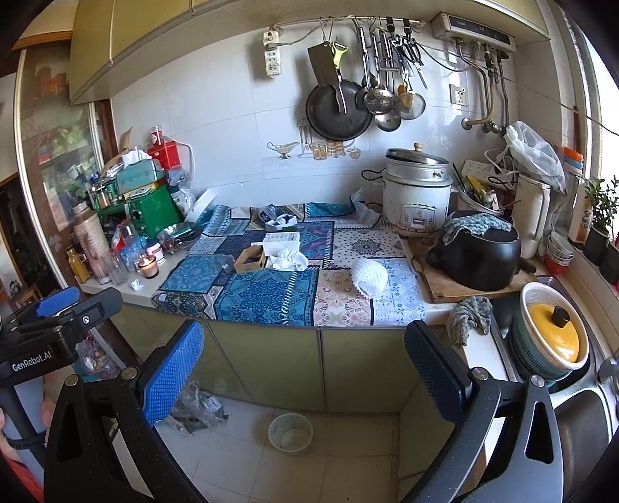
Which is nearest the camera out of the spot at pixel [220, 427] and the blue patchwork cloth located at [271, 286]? blue patchwork cloth located at [271, 286]
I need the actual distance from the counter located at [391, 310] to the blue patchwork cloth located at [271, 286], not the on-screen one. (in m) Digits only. 0.307
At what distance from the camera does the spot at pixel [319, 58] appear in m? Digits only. 0.605
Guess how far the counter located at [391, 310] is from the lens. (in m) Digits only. 0.497
